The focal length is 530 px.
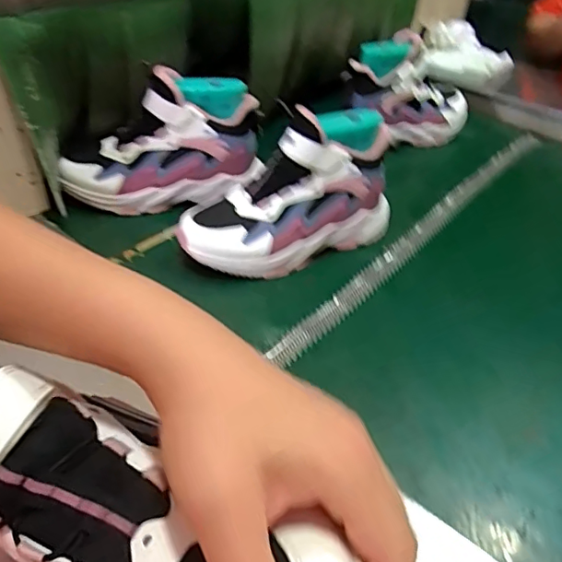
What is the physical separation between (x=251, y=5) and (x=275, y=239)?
1.153ft

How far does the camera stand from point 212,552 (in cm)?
17.4

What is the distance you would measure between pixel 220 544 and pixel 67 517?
74 millimetres

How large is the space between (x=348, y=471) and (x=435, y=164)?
79.2 centimetres

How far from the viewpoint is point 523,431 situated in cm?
46.8

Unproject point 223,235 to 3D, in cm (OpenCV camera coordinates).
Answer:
(-6.2, -4.9, 57.8)

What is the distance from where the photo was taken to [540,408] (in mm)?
484

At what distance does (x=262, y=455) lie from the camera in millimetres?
186

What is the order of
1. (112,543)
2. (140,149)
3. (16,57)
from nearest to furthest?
(112,543) < (16,57) < (140,149)

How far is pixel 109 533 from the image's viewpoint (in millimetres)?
208

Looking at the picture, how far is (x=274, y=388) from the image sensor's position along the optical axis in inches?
8.08

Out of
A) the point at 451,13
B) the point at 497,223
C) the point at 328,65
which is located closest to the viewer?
the point at 328,65

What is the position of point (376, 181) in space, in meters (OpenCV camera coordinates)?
(0.114, -0.118, 0.638)

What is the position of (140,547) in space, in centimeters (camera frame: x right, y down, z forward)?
(-5.4, 10.3, 20.5)

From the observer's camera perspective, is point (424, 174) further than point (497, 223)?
No

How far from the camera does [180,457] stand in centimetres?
18.8

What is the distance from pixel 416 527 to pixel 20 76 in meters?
0.540

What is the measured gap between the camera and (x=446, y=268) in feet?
3.411

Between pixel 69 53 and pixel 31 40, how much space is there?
0.121ft

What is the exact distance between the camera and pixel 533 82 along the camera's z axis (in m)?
1.205

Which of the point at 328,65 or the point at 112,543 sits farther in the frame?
the point at 328,65

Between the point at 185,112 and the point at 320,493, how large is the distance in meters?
0.543

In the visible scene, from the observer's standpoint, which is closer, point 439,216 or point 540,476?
point 540,476
